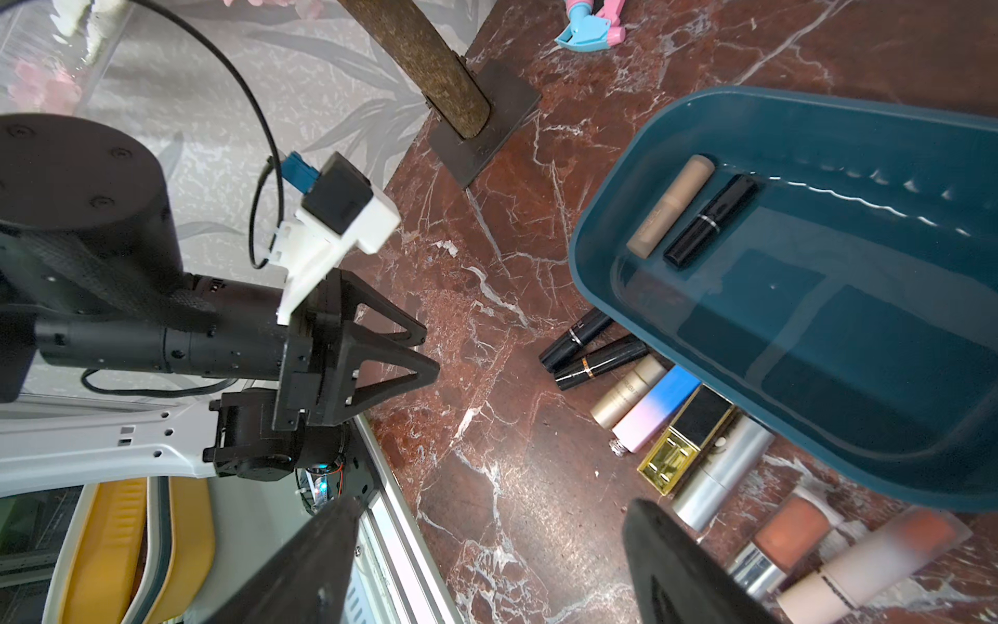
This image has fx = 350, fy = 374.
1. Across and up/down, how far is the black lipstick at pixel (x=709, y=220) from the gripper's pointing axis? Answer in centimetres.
Right: 16.7 centimeters, up: 2.8 centimeters.
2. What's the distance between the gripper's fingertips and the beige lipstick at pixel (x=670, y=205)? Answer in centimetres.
Approximately 27.6 centimeters.
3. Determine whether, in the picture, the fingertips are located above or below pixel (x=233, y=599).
Above.
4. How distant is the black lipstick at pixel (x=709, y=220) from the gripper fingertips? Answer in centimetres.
Approximately 26.6 centimeters.
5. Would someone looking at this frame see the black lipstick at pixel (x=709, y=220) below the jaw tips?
No.
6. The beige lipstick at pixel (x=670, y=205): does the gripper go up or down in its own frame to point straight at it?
Up.
